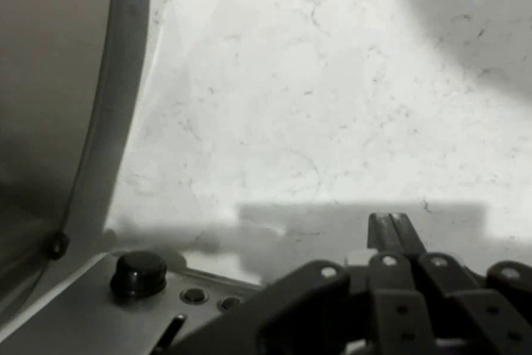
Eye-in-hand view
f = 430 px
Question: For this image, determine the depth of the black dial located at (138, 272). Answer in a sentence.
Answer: The black dial located at (138, 272) has a depth from the camera of 23.7 centimeters.

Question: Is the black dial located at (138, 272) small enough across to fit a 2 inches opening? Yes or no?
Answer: yes

